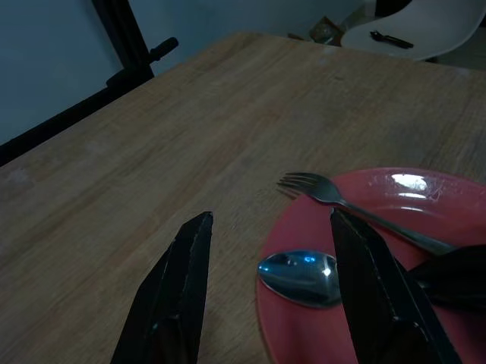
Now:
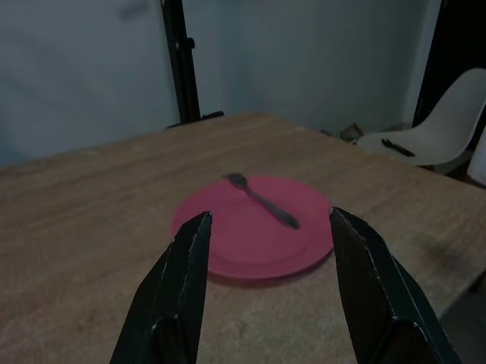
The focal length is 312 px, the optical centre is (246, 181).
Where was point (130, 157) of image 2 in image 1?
[93, 171]
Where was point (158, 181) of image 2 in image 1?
[171, 218]
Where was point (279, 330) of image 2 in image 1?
out of view
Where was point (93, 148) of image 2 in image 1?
[18, 165]
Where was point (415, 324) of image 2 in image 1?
on the gripper
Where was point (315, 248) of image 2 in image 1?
out of view
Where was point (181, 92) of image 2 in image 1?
[111, 22]
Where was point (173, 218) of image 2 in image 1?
[266, 330]
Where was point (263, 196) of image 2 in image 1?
[384, 216]
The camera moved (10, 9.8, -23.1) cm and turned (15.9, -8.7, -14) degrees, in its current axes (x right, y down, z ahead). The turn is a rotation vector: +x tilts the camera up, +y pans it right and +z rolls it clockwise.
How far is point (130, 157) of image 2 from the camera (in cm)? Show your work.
Match in image 1: (93, 171)
Lens distortion: small
With the camera's turn undone = (93, 171) rotated by (-15.9, 8.7, 14) degrees = (142, 226)
Shift in y = 226 - 157 = 69 px
Pixels from centre = 226 - 181 = 45 px
Depth = (focal length * move down - pixels from centre * move ahead) / shift = (312 * 9.8 - 45 * (-23.1)) / 69 = (3057.6 - (-1039.5)) / 69 = 4097.1 / 69 = 59.4 cm
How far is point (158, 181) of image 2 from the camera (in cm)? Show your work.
Match in image 1: (171, 218)
Lens distortion: small
With the camera's turn undone = (171, 218) rotated by (-15.9, 8.7, 14) degrees = (198, 293)
Shift in y = 293 - 181 = 112 px
Pixels from centre = 293 - 181 = 112 px
Depth = (focal length * move down - pixels from centre * move ahead) / shift = (312 * 9.8 - 112 * (-23.1)) / 112 = (3057.6 - (-2587.2)) / 112 = 5644.8 / 112 = 50.4 cm
